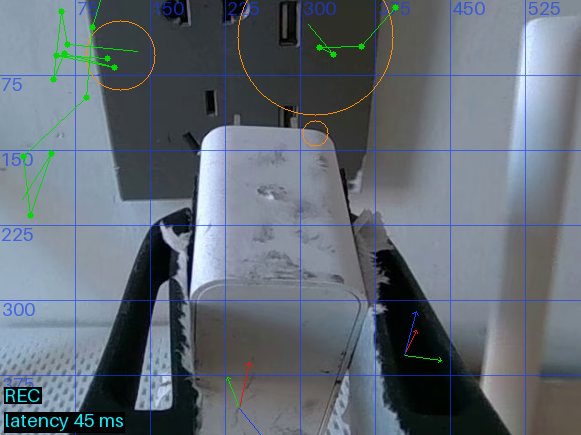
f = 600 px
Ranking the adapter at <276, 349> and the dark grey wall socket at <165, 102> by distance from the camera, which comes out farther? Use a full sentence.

Of the pair the adapter at <276, 349> and the dark grey wall socket at <165, 102>, the one farther out is the dark grey wall socket.

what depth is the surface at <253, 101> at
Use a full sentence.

The distance between the camera and the surface at <253, 101> comes out to 20.9 cm.

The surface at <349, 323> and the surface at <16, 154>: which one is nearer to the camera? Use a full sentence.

Of the two, the surface at <349, 323> and the surface at <16, 154>, the one nearest the camera is the surface at <349, 323>.

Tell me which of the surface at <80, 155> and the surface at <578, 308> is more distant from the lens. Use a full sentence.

Of the surface at <80, 155> and the surface at <578, 308>, the one with the larger depth is the surface at <578, 308>.

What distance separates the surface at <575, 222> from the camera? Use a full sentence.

By my estimate, the surface at <575, 222> is 25.7 cm from the camera.

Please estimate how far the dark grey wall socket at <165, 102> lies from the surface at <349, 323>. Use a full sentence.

Going straight from the dark grey wall socket at <165, 102> to the surface at <349, 323> covers 13.1 cm.

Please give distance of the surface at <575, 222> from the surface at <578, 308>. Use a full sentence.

The surface at <575, 222> and the surface at <578, 308> sit about 4.7 cm from each other.

